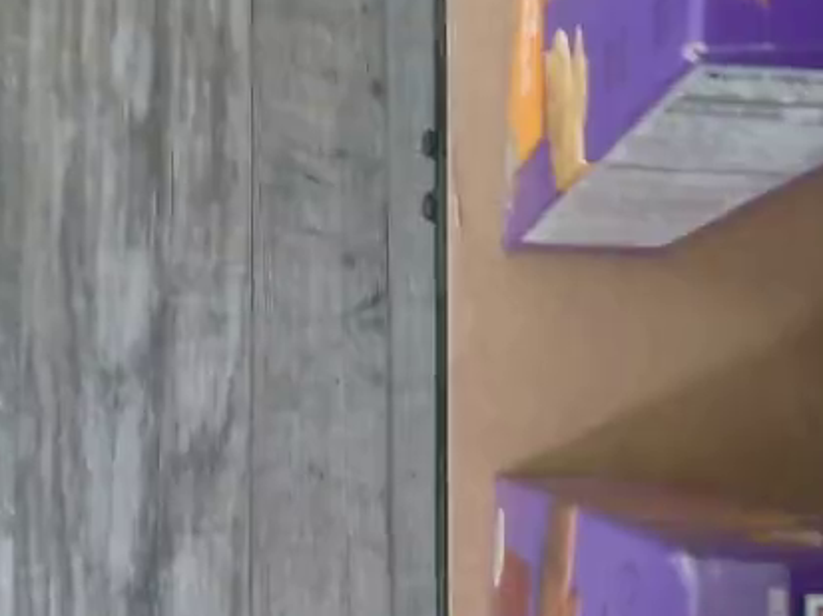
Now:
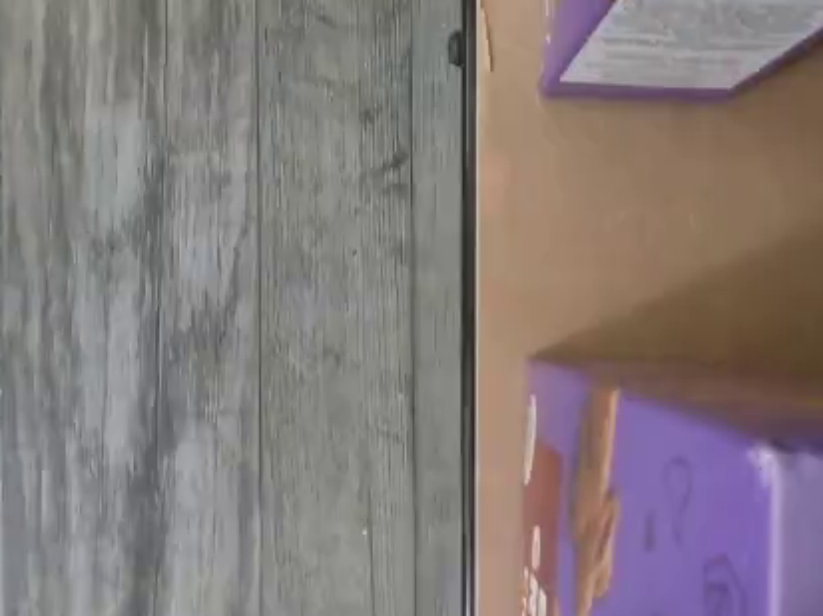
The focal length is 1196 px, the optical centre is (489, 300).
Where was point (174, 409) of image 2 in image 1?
[172, 525]
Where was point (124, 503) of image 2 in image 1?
[126, 613]
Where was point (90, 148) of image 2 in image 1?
[101, 291]
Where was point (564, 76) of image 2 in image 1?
[524, 237]
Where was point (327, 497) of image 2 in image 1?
[312, 604]
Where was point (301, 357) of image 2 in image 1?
[289, 476]
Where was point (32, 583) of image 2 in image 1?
out of view
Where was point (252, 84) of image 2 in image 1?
[246, 233]
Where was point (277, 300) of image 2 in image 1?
[268, 424]
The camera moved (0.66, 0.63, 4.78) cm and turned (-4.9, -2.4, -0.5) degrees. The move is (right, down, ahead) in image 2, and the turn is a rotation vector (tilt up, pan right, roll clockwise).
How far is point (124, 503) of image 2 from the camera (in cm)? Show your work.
Match in image 1: (126, 613)
Lens distortion: small
Without the rotation = (126, 613) rotated by (4.9, 2.4, 0.5) degrees = (184, 500)
Shift in x = 184 − 124 = 60 px
Pixels from centre = 184 − 489 = -305 px
Depth = (focal length × move right − pixels from centre × move ahead) ÷ shift = (1196 × 0.66 − (-305) × 4.78) ÷ 60 = (789.36 − (-1457.9)) ÷ 60 = 2247.26 ÷ 60 = 37.5 cm
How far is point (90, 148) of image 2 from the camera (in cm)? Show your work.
Match in image 1: (101, 291)
Lens distortion: small
Without the rotation = (101, 291) rotated by (4.9, 2.4, 0.5) degrees = (155, 186)
Shift in x = 155 − 90 = 65 px
Pixels from centre = 155 − 489 = -334 px
Depth = (focal length × move right − pixels from centre × move ahead) ÷ shift = (1196 × 0.66 − (-334) × 4.78) ÷ 65 = (789.36 − (-1596.52)) ÷ 65 = 2385.88 ÷ 65 = 36.7 cm
